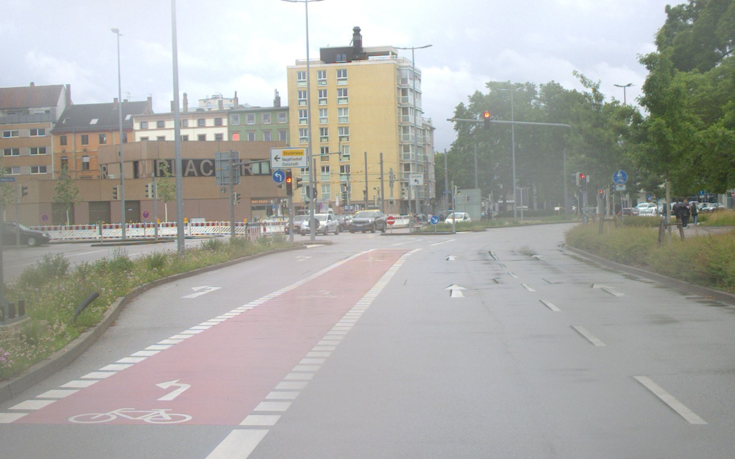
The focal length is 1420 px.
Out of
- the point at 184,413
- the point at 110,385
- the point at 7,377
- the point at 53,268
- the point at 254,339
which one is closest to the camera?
the point at 184,413

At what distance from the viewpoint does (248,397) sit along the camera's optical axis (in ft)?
38.9

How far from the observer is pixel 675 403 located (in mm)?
11302

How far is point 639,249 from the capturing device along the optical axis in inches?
1530

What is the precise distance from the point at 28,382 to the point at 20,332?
2.78 m

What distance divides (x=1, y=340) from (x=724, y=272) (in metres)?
16.2

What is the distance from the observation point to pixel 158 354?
15487 mm

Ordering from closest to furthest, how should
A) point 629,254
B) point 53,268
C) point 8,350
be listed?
point 8,350 → point 53,268 → point 629,254

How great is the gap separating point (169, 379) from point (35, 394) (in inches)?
58.7

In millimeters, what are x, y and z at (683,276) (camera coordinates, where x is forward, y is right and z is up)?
(30488, 6789, -1015)

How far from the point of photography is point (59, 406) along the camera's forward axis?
36.8ft

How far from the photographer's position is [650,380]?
12.9 m

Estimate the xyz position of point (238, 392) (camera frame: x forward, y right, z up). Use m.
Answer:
(12.19, -1.11, -1.40)

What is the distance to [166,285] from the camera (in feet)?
98.4

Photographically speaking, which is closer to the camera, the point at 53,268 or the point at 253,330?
the point at 253,330

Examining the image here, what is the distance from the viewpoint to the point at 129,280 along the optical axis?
26065mm

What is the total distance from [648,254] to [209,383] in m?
26.3

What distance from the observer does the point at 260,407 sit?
11210mm

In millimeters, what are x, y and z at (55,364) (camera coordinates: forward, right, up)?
(13468, -2979, -1283)

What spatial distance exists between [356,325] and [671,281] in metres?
13.4

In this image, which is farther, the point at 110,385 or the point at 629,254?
the point at 629,254

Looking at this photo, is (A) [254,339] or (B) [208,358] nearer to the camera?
(B) [208,358]

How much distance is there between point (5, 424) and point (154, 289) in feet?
58.6
